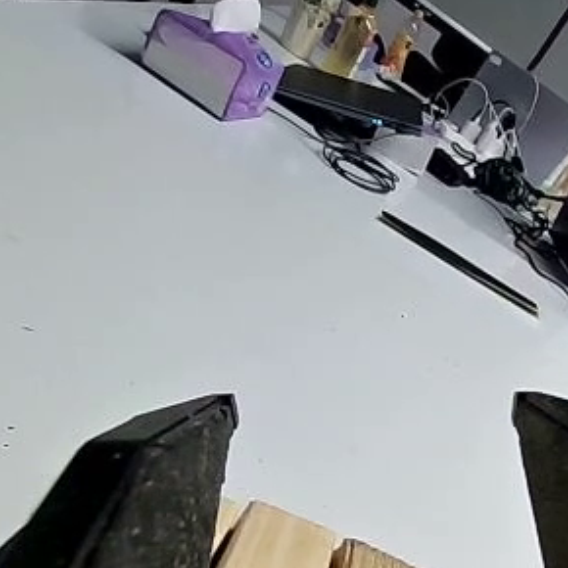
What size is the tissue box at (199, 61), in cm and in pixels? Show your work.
Actual span: about 12.1 cm
Edge pixels: (149, 41), (272, 91)
Span in pixels = sqrt((272 - 149)^2 + (91 - 41)^2) = 133 px
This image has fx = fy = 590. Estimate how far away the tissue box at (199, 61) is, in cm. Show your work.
Distance from the camera = focal length * actual span / span in pixels = 590 * 12.1 / 133 = 53.7 cm
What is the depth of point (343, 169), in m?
0.67
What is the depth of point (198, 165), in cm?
45.2
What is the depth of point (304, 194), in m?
0.54
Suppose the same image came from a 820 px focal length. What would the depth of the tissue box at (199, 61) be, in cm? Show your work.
Distance from the camera = focal length * actual span / span in pixels = 820 * 12.1 / 133 = 74.6 cm
